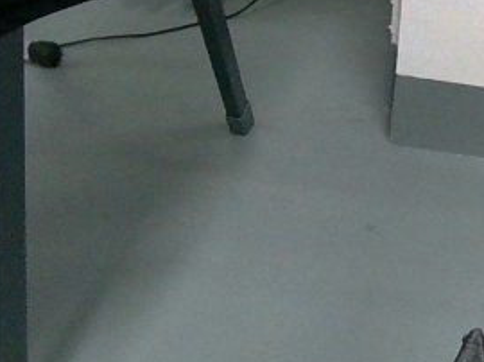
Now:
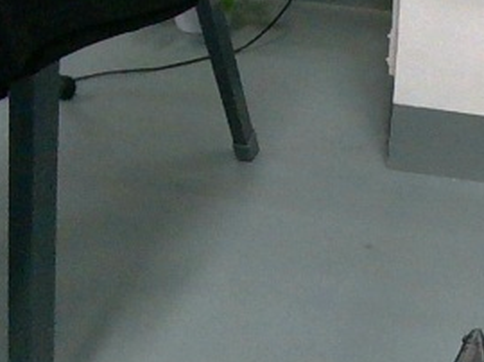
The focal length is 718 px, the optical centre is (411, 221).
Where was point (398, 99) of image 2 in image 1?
[402, 70]
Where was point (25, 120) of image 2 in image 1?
out of view
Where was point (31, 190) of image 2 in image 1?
out of view
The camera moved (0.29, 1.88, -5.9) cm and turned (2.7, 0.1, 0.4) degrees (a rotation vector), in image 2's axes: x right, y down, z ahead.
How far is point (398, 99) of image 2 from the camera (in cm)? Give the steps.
Same point in image 1: (402, 70)
Lens distortion: small
With the camera's turn undone = (402, 70) rotated by (-2.7, -0.1, -0.4) degrees = (400, 105)
Disparity in y = 105 - 99 = 6 px, too small to triangulate
Depth by eye ≈ 113.4 cm
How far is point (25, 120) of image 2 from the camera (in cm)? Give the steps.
Same point in image 1: out of view, so can't triangulate
Depth by eye ≈ 58.7 cm
